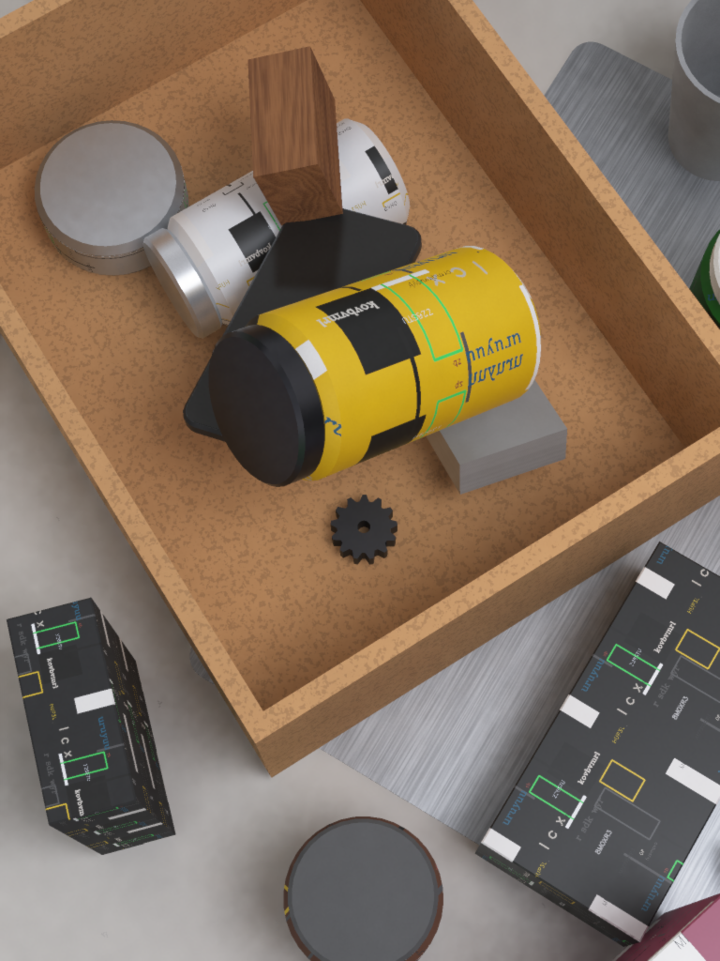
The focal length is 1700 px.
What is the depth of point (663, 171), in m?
1.002
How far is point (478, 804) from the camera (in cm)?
89.4
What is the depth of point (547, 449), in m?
0.901
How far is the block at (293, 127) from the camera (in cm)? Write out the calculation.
True size ≈ 8.8 cm
Edge pixels: (288, 50), (300, 221)
Size in pixels = √((300 − 288)² + (221 − 50)²) = 171 px
Distance from the camera = focal length × true size ÷ size in pixels = 1700 × 8.8 ÷ 171 = 87.5 cm
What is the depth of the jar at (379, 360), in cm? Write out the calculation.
True size ≈ 16.2 cm
Edge pixels: (219, 425), (532, 299)
Size in pixels = √((532 − 219)² + (425 − 299)²) = 337 px
Distance from the camera = focal length × true size ÷ size in pixels = 1700 × 16.2 ÷ 337 = 81.7 cm
